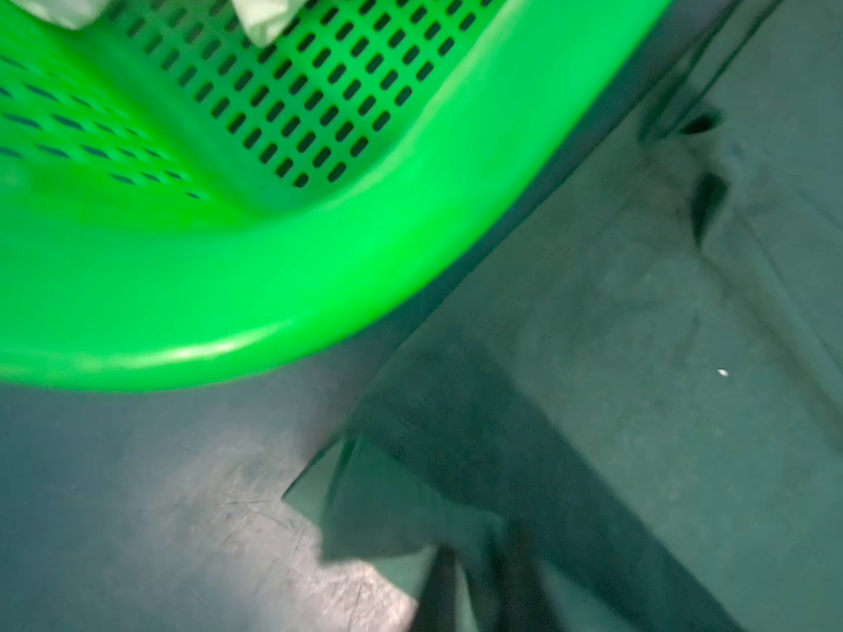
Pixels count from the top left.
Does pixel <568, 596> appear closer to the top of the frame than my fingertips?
No.

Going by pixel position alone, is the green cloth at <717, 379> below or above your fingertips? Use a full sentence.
The green cloth at <717, 379> appears above the fingertips in the 2D image.

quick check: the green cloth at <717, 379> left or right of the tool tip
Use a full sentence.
Relative to my fingers, the green cloth at <717, 379> is on my right.

